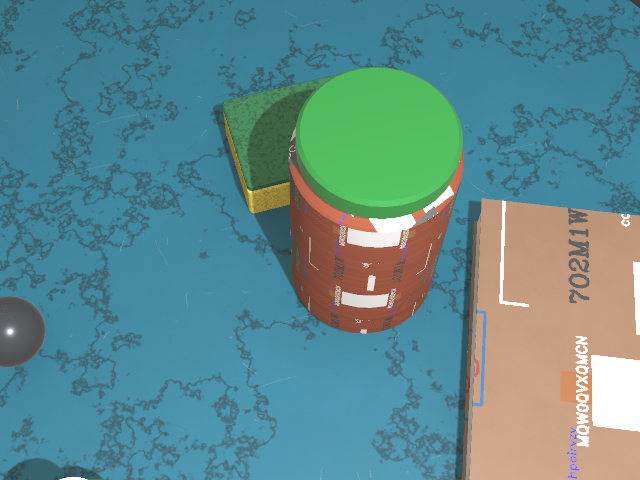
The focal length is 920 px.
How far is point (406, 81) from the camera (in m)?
0.437
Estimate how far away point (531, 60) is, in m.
0.633
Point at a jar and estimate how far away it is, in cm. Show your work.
Pixel: (371, 196)
Endpoints: (290, 200), (455, 200)
Apparent span = 455 - 290 = 165 px
Actual span ≈ 8.0 cm
Depth = focal length × actual span / apparent span = 920 × 8.0 / 165 = 44.6 cm
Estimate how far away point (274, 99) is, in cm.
57.3
